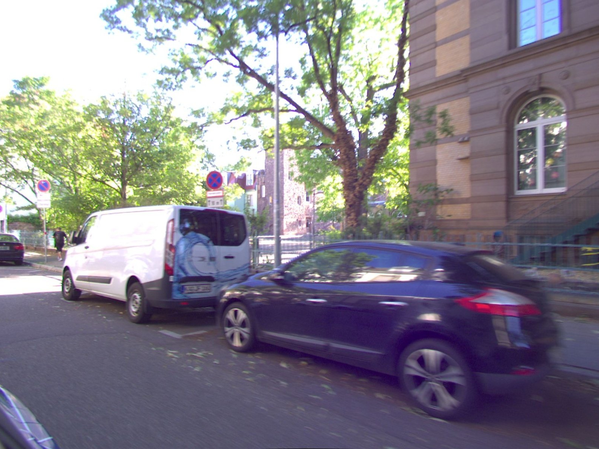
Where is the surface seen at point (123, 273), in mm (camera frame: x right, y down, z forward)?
(-3070, 832, 6625)

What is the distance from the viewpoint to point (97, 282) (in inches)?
288

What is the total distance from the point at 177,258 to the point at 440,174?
1095cm

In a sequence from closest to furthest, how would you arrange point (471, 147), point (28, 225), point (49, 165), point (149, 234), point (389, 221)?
point (149, 234) < point (471, 147) < point (389, 221) < point (49, 165) < point (28, 225)

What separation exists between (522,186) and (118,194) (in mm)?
18307

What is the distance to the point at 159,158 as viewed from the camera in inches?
765

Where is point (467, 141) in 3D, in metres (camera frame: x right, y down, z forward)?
(5.92, -2.83, 13.00)

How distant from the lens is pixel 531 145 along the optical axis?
12051 millimetres

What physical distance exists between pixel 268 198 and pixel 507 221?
43.0 m

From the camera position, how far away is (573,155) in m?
10.4

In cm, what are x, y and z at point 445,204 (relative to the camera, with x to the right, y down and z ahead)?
(540, -74, 1367)

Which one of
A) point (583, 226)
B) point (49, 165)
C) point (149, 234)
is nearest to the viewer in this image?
point (149, 234)

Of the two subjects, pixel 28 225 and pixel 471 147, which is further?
pixel 28 225

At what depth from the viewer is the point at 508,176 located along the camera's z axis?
1178cm

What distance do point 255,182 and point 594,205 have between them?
170 feet

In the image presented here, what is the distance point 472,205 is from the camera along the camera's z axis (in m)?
12.6

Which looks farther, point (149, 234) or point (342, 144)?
point (342, 144)

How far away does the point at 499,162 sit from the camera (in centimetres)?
1192

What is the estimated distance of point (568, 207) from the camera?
10683mm

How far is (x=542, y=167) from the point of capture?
1143cm

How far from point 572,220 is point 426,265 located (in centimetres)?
947

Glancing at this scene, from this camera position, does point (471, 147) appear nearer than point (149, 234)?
No

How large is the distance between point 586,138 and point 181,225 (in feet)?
35.9
